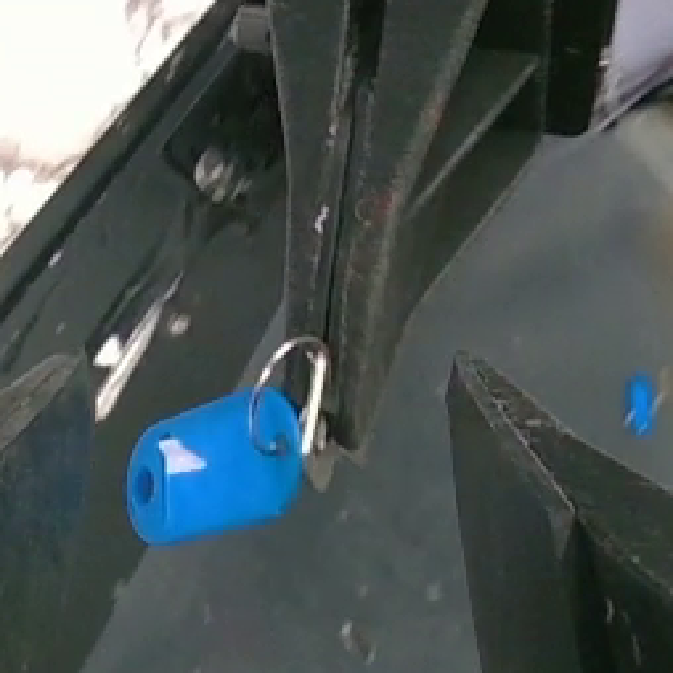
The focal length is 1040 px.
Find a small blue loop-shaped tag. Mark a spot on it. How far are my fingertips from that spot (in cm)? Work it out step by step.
Where the fingertips would meet: at (269, 382), depth ≈ 14.9 cm
Small blue loop-shaped tag: at (215, 470), depth ≈ 17.0 cm
Forward = object depth - fingertip depth = 17.0 - 14.9 = 2.1 cm
Right of the fingertips ≈ -1.0 cm
Down from the fingertips ≈ 1.7 cm
Distance = √(forward² + right² + down²) = √(2.1² + (-1.0)² + 1.7²) = 2.9 cm
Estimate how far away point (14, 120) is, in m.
0.54
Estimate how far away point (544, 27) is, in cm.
18.8
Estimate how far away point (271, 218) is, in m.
0.62
